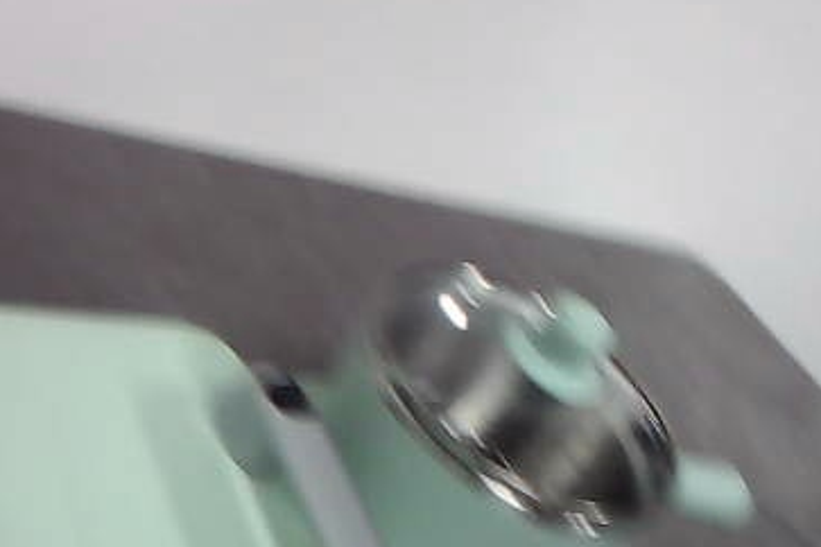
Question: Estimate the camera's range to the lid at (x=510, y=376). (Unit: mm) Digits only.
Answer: 438

